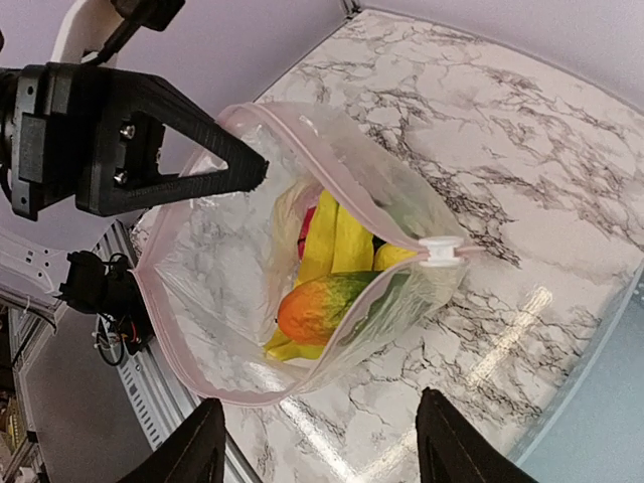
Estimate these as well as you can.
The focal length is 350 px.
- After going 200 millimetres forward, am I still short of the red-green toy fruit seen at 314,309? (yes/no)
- no
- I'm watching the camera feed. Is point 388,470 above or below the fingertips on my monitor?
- below
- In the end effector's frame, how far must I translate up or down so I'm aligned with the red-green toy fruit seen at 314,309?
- down 63 millimetres
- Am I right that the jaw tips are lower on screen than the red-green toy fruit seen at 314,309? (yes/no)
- yes
